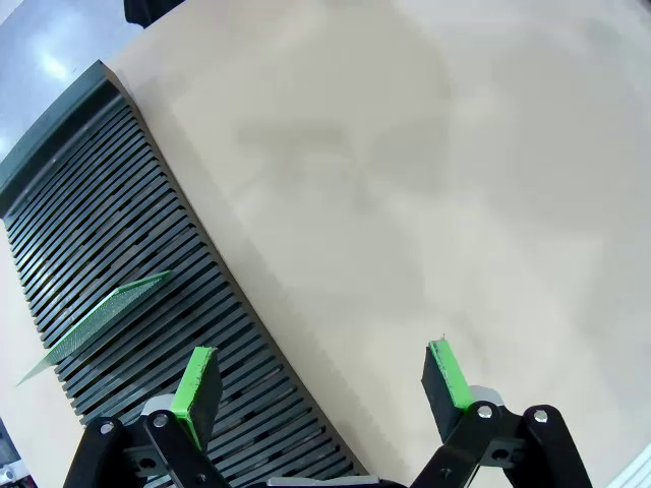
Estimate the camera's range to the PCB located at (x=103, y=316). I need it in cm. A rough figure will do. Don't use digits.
twenty-three centimetres
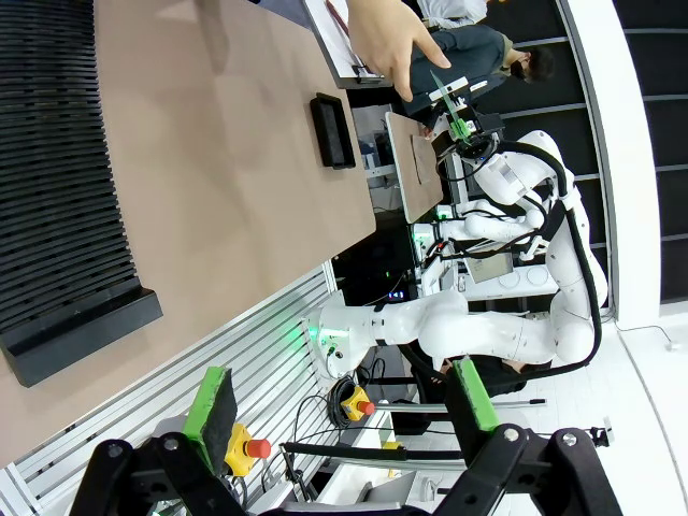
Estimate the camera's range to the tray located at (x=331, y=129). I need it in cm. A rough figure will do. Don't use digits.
ninety-three centimetres
